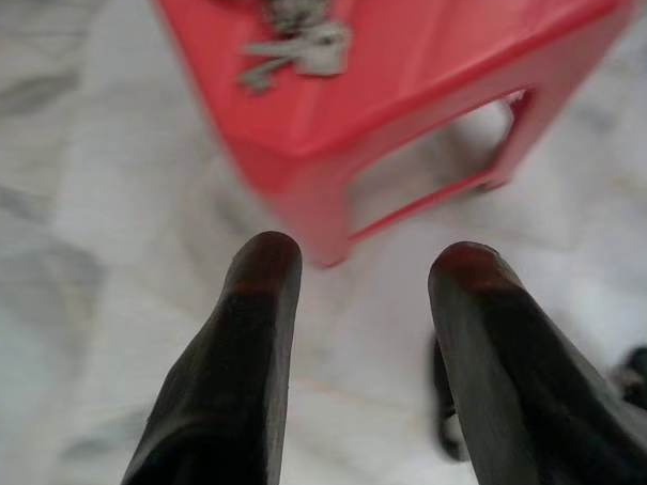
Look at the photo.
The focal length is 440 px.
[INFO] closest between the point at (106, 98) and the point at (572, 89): the point at (572, 89)
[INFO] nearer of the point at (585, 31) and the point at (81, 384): the point at (585, 31)
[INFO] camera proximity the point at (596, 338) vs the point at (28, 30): the point at (596, 338)
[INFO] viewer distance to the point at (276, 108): 9.1 inches
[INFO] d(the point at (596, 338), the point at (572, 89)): 16.7 inches
